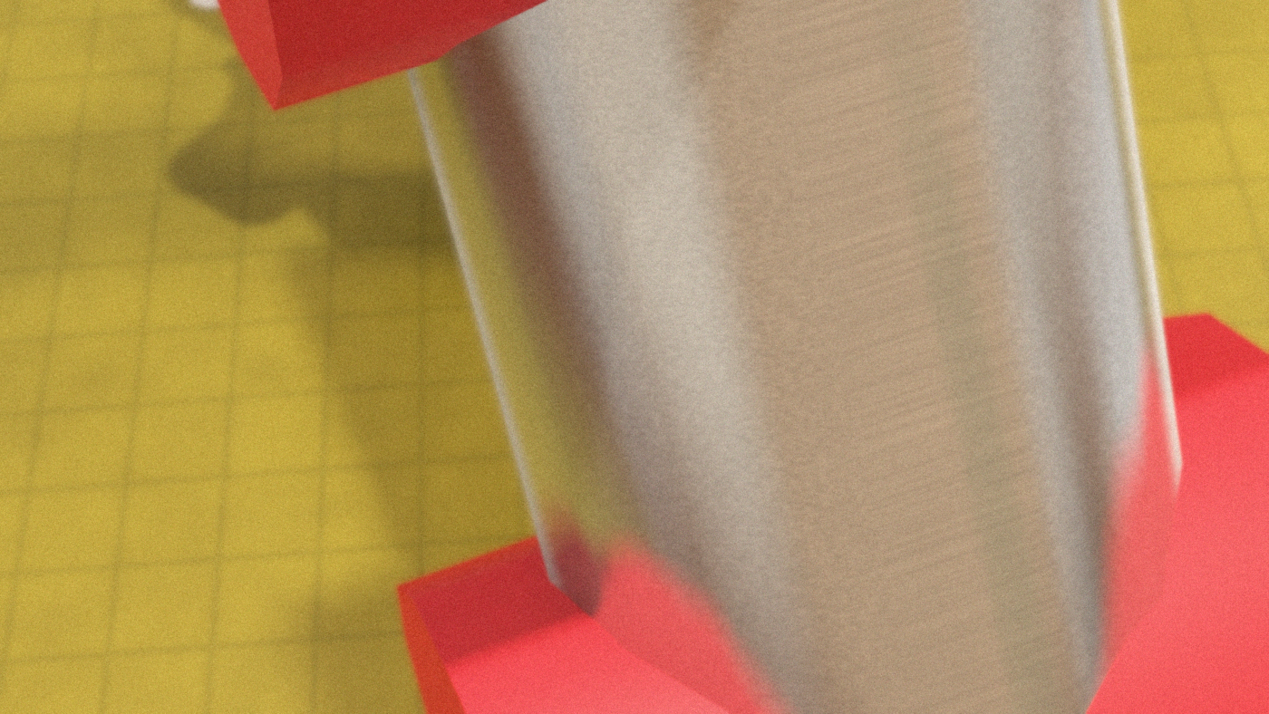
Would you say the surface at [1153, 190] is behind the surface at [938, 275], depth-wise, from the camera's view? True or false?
True.
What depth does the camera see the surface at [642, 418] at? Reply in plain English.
The surface at [642, 418] sits about 9.5 inches away.
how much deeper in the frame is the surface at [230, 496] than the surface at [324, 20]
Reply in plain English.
It's 13.5 inches farther away.
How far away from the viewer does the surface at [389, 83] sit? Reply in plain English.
Depth: 25.2 inches.
